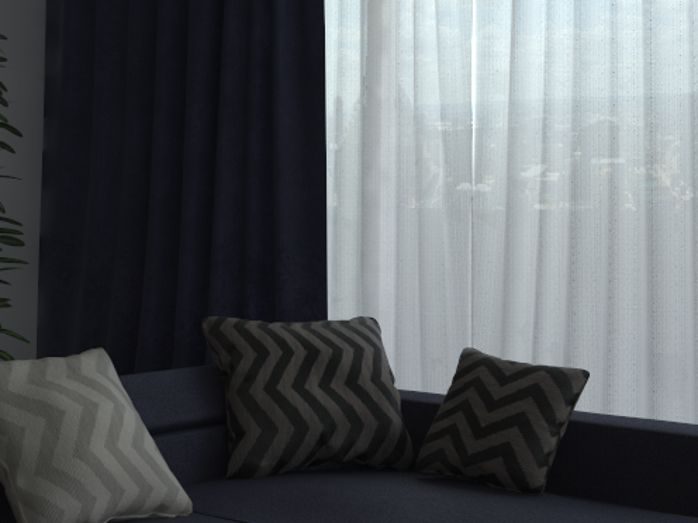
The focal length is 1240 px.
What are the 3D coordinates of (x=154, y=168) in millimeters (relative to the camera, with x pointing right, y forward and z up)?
(-816, 5159, 390)

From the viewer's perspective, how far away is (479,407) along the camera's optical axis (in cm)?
355

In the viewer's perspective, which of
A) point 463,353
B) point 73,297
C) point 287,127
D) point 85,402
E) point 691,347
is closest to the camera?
point 85,402

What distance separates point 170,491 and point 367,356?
0.91 meters

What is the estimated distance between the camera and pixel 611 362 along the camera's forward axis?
4.14m

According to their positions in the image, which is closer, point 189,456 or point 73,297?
point 189,456

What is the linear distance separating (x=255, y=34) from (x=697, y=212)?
188cm

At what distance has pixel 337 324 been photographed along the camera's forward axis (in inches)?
151

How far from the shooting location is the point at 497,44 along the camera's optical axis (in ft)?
14.3

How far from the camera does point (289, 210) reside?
15.8 feet

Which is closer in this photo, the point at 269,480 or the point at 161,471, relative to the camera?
the point at 161,471

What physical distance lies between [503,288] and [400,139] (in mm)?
686

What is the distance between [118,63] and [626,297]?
247 centimetres

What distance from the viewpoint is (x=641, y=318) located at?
4.13m

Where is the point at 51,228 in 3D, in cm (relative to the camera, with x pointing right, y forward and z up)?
(-135, 557, 15)

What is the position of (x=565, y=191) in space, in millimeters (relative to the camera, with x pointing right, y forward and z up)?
(732, 4275, 240)

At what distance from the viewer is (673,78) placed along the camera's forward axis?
403 cm

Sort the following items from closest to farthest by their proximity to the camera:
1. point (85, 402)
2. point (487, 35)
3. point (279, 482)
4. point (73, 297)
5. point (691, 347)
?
1. point (85, 402)
2. point (279, 482)
3. point (691, 347)
4. point (487, 35)
5. point (73, 297)

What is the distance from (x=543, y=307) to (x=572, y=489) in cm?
89

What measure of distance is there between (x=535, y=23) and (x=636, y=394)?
129cm

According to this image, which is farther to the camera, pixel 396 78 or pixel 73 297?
pixel 73 297

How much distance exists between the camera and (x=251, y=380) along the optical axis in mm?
3616

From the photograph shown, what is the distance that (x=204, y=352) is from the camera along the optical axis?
5.14 meters
